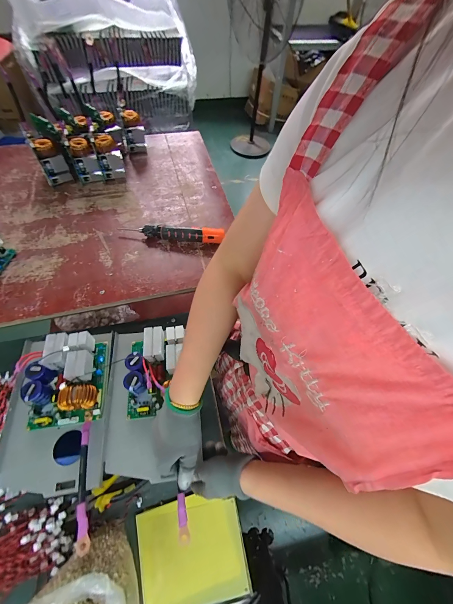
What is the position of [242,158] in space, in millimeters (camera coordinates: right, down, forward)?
(160, -1463, 2589)

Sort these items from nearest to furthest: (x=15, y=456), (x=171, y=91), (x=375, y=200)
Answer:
(x=375, y=200) < (x=15, y=456) < (x=171, y=91)

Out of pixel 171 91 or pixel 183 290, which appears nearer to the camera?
pixel 183 290

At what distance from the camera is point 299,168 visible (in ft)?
0.670

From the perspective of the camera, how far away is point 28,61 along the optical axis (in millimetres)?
1312

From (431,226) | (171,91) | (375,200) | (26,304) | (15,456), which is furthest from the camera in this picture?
(171,91)

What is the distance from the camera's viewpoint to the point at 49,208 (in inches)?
30.24

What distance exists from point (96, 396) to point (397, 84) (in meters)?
0.547

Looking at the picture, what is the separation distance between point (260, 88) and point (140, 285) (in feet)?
7.566

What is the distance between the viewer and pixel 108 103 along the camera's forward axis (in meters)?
1.756

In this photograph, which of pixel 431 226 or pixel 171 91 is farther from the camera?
pixel 171 91

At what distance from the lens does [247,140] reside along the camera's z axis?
8.270ft

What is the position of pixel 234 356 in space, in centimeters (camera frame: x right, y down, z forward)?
(1.2, 8.6, 40.0)

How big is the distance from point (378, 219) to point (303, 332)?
0.094m

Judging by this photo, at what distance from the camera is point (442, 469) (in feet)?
0.484

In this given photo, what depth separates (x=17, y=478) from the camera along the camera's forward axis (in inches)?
16.11

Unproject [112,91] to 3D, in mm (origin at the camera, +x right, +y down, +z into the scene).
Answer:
(-770, -1422, 1712)

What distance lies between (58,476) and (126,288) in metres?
0.385

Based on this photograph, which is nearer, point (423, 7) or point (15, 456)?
point (423, 7)

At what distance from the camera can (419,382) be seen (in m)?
0.154

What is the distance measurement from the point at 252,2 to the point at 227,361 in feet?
7.838

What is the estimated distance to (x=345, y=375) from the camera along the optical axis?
185 mm

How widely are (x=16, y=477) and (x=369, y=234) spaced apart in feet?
1.957
